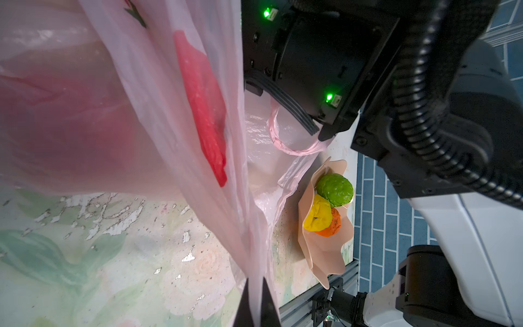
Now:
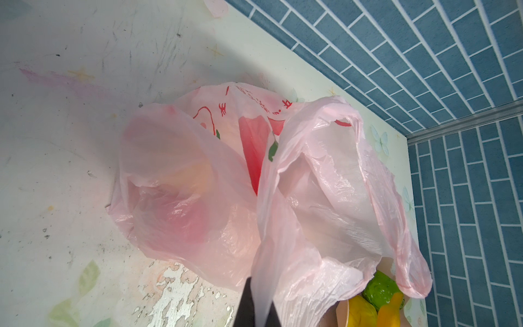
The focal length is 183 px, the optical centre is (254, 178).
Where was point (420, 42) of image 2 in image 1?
out of view
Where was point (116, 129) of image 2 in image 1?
out of view
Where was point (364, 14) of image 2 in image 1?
out of view
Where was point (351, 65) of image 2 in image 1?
out of view
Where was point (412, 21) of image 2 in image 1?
out of view
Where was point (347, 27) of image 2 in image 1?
out of view
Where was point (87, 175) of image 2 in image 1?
out of view
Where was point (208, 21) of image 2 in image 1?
out of view
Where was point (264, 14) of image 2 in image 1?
out of view
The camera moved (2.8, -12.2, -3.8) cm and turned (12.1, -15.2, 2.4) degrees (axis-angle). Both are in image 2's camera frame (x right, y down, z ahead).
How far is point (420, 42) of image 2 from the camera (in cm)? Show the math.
Same point in image 1: out of view, so can't triangulate
Depth ≈ 41.7 cm
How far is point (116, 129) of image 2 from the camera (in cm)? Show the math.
Same point in image 1: out of view, so can't triangulate
Depth ≈ 23.4 cm
